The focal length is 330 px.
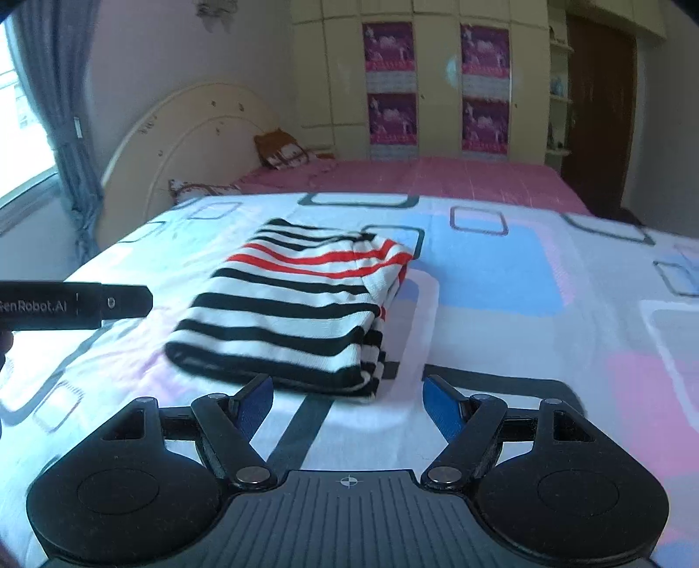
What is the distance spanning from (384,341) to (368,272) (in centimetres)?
7.2

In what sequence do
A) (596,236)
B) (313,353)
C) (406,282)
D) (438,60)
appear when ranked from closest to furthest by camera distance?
(313,353)
(406,282)
(596,236)
(438,60)

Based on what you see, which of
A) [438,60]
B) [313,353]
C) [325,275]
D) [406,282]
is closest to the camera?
[313,353]

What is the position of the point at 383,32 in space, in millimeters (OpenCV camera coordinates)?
(260, -2046, 1842)

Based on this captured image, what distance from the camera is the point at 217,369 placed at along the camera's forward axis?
10.73 inches

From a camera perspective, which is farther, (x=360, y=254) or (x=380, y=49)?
(x=380, y=49)

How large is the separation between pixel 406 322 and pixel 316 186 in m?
1.50

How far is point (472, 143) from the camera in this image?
7.393 feet

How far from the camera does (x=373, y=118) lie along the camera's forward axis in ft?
7.58

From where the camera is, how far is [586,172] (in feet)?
7.93

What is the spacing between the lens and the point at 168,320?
1.160 feet

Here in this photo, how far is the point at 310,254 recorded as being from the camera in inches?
15.02

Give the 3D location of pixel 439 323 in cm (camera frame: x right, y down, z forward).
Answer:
(9.3, 2.2, 32.8)

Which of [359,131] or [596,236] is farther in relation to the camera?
[359,131]

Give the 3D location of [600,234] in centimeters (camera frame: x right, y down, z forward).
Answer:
(49.1, -13.1, 49.1)

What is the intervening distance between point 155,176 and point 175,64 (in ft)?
2.02

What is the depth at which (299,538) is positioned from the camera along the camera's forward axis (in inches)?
1.62

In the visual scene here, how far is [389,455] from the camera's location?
216mm

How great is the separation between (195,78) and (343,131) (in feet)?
4.63

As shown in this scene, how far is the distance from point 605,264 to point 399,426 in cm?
43.0

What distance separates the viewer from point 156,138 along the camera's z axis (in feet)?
3.48

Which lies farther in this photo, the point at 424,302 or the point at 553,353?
the point at 424,302

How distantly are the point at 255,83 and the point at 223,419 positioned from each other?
2278mm
